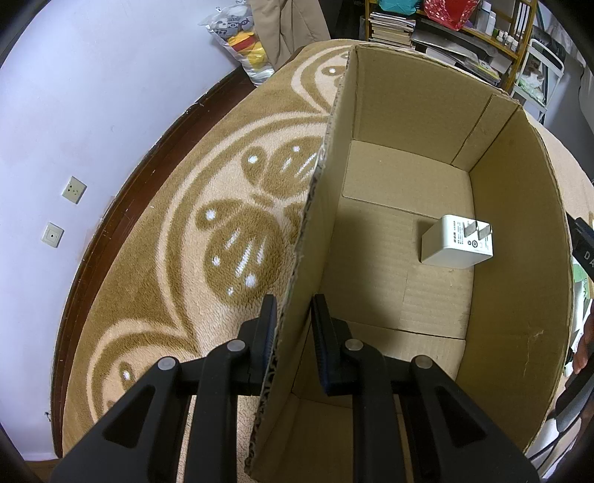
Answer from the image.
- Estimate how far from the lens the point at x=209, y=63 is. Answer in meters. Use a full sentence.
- From where the picture was taken, the point at x=209, y=63 is about 0.758 meters away.
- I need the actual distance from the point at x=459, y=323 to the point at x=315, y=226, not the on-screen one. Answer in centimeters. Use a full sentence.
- As the crow flies, the point at x=459, y=323 to the point at x=315, y=226 is 15.6 centimeters.
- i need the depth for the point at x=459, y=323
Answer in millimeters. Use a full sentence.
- Along the camera's viewing axis, the point at x=459, y=323 is 143 millimeters out.
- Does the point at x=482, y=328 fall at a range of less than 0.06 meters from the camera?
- No.
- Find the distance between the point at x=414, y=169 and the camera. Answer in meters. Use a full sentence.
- From the viewpoint of this photo, the point at x=414, y=169 is 0.187 meters away.
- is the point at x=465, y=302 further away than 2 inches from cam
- Yes.
